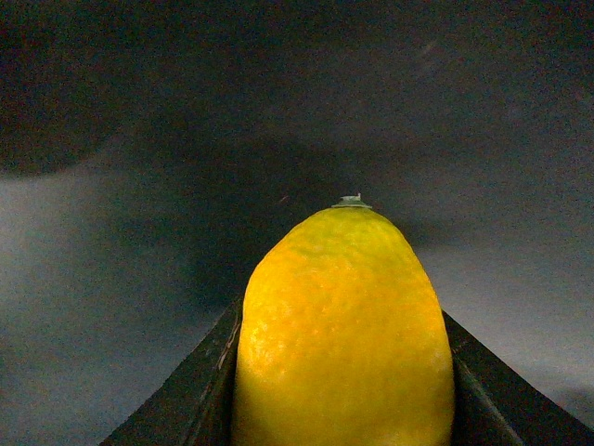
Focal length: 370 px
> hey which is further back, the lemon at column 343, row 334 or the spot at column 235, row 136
spot at column 235, row 136
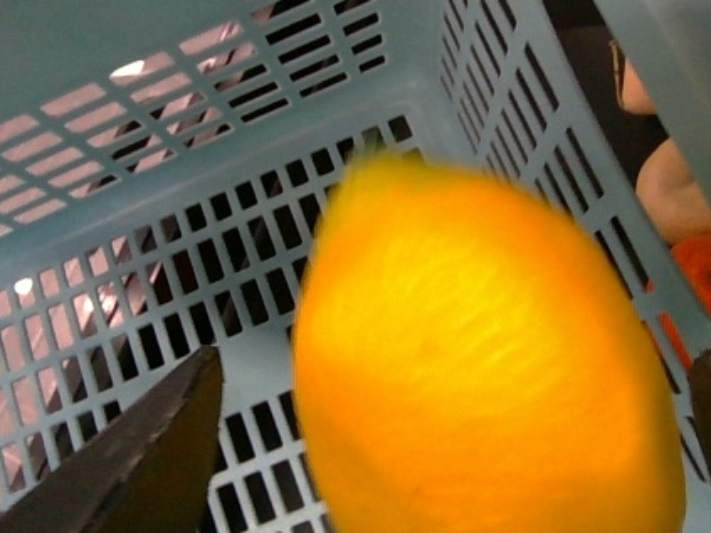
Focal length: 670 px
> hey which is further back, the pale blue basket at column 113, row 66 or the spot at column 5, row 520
pale blue basket at column 113, row 66
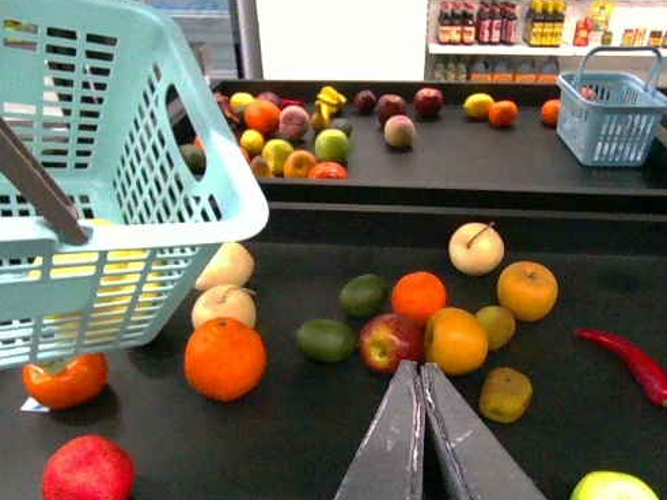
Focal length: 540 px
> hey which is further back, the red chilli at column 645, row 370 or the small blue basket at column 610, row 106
small blue basket
